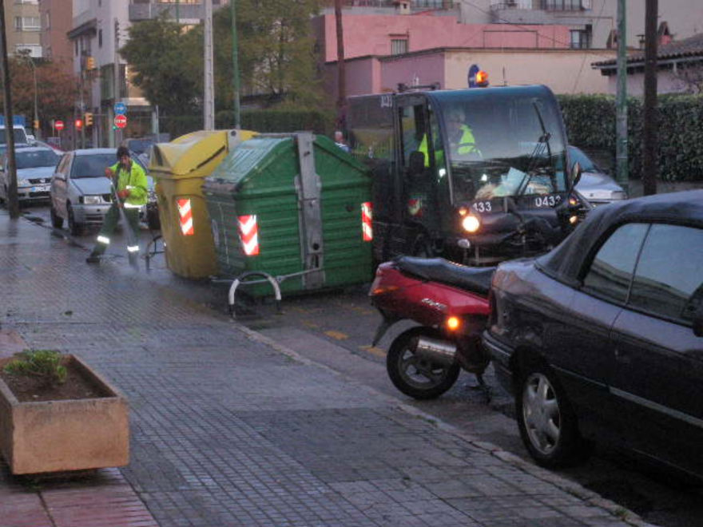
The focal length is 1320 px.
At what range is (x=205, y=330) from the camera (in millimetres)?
13023

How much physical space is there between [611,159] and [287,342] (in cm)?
2115

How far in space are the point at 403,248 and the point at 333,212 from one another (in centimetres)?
99

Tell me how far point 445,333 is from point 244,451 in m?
2.19

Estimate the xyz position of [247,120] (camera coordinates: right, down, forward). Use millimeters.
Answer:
(-4551, -6225, 57719)

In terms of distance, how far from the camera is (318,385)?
32.7ft

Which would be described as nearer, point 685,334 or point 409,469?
point 685,334

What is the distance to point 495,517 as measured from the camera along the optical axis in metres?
6.34

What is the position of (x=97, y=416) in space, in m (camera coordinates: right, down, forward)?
(-1.29, 0.78, 6.70)

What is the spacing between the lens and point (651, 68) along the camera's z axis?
2198cm

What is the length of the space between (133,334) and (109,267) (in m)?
6.52

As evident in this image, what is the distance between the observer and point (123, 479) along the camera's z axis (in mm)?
6816

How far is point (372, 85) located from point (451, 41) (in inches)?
398

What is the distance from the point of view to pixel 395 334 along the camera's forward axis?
12805 millimetres

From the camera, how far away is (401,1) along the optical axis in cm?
6788

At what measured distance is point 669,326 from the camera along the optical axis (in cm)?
629

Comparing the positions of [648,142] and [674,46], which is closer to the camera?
[648,142]

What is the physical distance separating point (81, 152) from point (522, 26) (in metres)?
39.7

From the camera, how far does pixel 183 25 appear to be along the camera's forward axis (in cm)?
7569

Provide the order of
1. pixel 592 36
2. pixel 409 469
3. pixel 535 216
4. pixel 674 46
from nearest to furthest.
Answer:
pixel 409 469, pixel 535 216, pixel 674 46, pixel 592 36

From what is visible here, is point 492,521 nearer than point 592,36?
Yes

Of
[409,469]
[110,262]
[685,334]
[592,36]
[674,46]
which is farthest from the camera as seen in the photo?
[592,36]

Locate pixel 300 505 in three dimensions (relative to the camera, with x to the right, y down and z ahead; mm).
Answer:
(-247, 1181, 6438)
